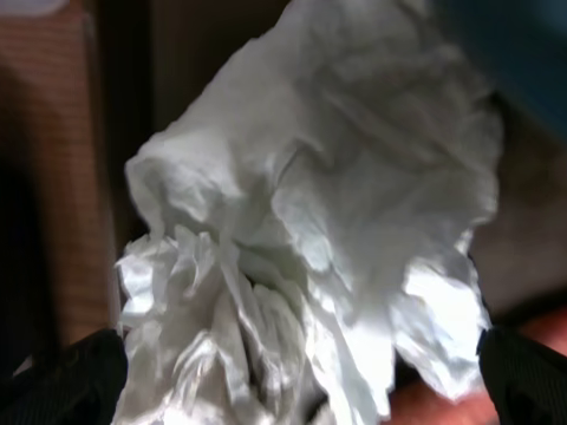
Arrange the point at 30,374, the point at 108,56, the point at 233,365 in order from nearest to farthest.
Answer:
the point at 30,374 → the point at 233,365 → the point at 108,56

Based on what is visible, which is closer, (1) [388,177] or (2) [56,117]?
(1) [388,177]

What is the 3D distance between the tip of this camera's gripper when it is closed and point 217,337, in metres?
0.027

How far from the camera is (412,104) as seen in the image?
116 mm

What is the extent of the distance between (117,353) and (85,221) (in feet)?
0.237

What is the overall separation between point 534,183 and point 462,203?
1.55 inches

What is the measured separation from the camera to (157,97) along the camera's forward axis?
133 mm

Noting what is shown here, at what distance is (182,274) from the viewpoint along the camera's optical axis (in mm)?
119

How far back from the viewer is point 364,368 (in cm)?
11.7

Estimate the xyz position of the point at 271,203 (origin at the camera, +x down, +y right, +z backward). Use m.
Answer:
(-0.003, -0.004, -0.113)

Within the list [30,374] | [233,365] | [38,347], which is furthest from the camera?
[38,347]

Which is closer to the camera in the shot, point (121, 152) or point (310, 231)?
point (310, 231)

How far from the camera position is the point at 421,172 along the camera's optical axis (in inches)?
4.55

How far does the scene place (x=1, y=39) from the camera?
13.4cm

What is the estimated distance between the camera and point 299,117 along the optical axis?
11.0cm

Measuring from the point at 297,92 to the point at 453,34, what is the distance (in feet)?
0.167

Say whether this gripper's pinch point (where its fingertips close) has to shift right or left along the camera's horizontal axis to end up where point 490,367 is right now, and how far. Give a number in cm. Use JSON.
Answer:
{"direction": "right", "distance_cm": 4.8}

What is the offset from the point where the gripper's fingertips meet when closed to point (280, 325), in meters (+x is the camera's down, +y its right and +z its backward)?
(0.000, -0.004, -0.020)

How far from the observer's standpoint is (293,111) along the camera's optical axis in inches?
4.31

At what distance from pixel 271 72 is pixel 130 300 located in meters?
0.083

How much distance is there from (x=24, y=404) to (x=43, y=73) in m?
0.115

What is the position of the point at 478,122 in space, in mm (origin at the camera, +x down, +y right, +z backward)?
(-28, 61, -117)

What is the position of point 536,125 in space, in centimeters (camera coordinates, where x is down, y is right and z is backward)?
(-2.9, 8.6, -12.5)

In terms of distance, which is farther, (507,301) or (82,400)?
(507,301)

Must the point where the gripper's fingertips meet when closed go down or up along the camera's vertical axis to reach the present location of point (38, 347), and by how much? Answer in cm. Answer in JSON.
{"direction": "down", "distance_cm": 1.9}

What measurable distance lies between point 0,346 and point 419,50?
0.165 metres

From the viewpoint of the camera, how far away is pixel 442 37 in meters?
0.115
